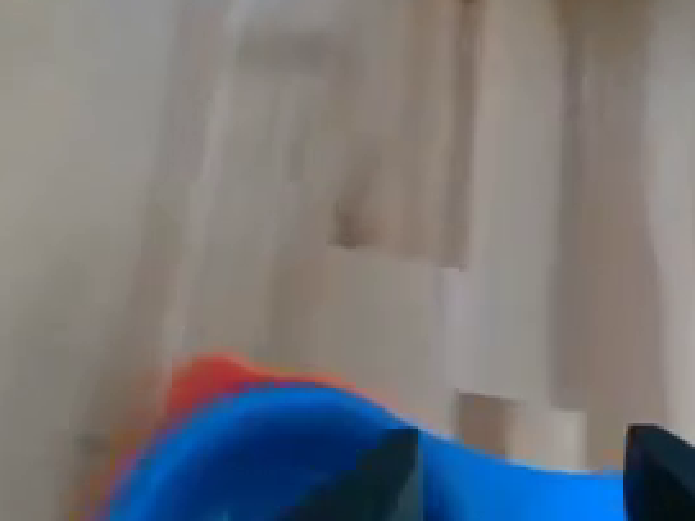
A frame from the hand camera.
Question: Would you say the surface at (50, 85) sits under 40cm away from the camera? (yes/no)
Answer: yes

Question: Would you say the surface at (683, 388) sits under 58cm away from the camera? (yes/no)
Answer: yes

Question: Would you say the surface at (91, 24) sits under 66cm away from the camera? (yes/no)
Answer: yes

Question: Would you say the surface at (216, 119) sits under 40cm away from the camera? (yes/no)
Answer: yes

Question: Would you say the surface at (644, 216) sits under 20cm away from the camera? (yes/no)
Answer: no

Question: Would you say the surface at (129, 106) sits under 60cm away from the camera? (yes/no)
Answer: yes

